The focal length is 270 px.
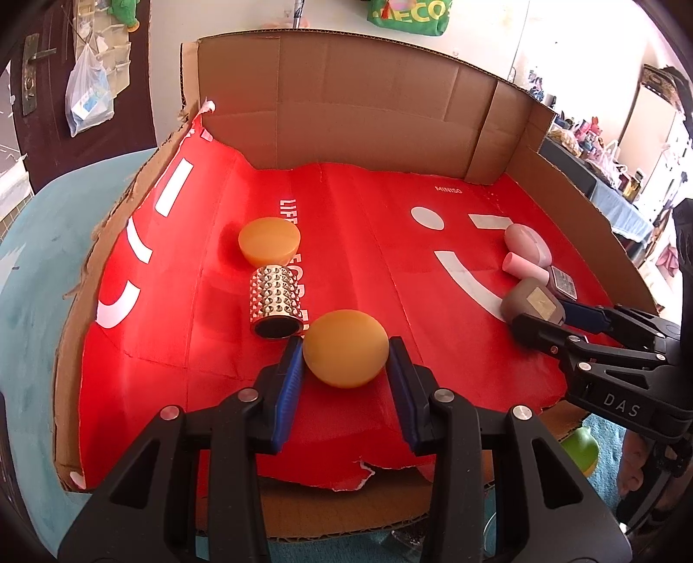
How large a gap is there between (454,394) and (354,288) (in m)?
0.090

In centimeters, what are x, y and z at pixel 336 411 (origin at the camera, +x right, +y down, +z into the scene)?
(-0.3, 6.0, 10.9)

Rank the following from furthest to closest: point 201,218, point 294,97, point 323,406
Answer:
1. point 294,97
2. point 201,218
3. point 323,406

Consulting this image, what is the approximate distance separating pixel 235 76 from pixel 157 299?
0.599ft

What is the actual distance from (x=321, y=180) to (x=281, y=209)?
49mm

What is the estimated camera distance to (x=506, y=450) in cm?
5.5

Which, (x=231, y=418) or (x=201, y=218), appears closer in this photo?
(x=231, y=418)

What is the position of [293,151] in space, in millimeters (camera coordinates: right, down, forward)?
(-48, -117, 228)

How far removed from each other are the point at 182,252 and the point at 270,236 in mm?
52

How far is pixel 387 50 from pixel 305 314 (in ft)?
0.721

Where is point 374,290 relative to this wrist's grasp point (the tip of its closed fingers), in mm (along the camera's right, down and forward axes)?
(18, -27, 25)

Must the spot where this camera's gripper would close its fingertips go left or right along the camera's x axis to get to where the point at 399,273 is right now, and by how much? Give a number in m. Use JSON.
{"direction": "right", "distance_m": 0.035}

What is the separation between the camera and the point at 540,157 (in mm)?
223

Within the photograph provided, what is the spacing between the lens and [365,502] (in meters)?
0.064

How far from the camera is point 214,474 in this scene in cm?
4.4

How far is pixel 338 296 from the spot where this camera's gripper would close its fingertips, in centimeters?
3.1

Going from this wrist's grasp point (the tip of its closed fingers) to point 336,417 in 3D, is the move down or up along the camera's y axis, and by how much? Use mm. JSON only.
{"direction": "down", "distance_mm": 28}

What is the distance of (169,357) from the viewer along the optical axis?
0.310ft

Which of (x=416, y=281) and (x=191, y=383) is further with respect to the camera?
(x=416, y=281)

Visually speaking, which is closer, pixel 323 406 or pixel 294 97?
pixel 323 406

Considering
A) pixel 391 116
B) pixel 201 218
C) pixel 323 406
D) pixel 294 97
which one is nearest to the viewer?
pixel 323 406

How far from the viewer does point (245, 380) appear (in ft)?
0.363

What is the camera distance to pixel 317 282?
0.509 feet

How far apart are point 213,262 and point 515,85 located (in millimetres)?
325

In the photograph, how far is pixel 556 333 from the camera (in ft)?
0.409

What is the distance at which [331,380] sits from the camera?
10.3 cm

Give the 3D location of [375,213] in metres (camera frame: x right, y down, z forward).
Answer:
(0.025, -0.050, 0.208)
